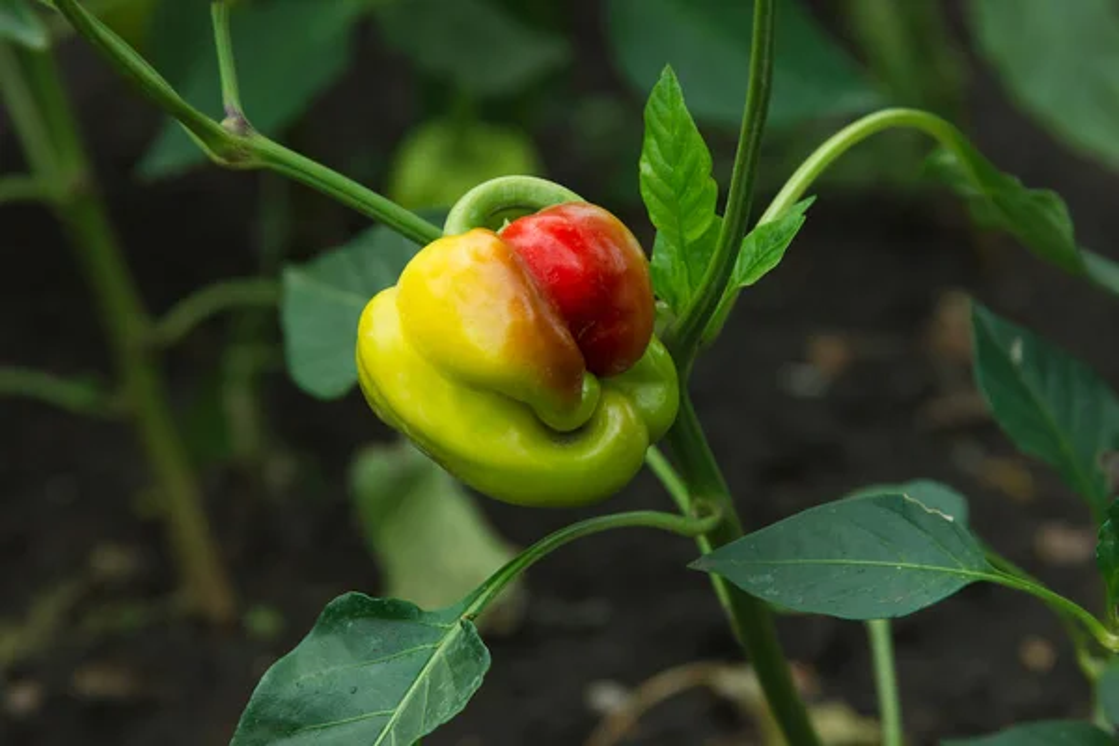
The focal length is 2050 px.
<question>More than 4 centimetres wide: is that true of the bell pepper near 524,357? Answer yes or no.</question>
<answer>yes</answer>
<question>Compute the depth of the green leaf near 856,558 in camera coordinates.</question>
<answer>51.2 centimetres</answer>
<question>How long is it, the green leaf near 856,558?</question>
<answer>7.3 centimetres</answer>
